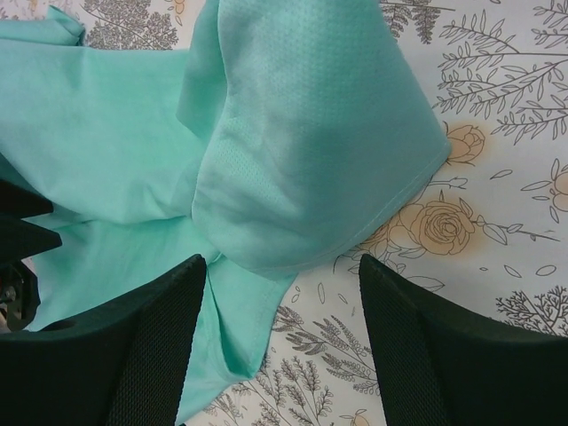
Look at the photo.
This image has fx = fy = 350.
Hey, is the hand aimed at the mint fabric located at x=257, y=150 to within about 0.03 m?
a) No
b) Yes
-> a)
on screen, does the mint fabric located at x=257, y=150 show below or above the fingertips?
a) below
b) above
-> b)
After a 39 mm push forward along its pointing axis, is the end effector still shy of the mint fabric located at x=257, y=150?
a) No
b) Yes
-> a)
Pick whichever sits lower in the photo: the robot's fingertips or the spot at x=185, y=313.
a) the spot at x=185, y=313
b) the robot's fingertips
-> a)
